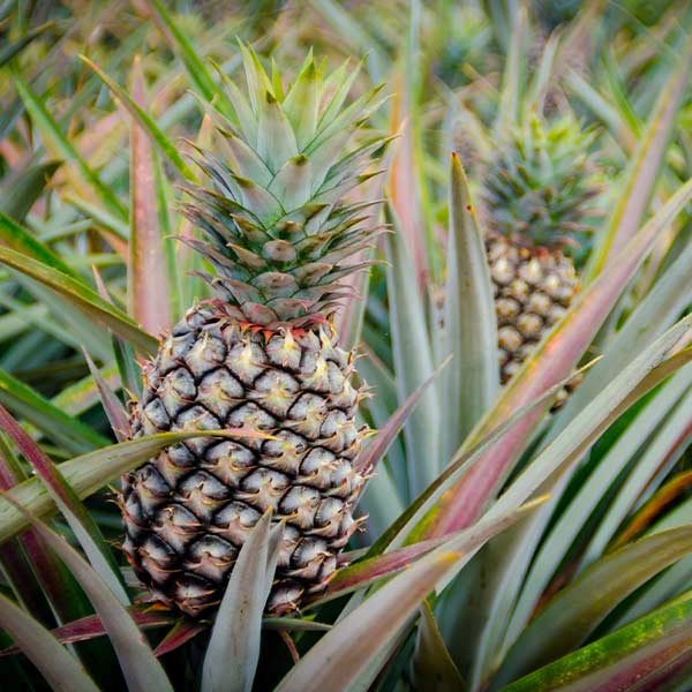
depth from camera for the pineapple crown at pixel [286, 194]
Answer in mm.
About 609 millimetres.
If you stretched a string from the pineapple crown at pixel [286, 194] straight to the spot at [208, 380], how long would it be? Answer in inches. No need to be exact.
Estimated: 4 inches.
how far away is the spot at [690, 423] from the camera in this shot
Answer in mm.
728 millimetres or so.
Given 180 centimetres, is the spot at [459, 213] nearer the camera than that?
yes
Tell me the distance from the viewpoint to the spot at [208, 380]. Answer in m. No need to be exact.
It's 0.61 metres away.
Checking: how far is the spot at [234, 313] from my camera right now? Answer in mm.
The spot at [234, 313] sits about 623 millimetres away.
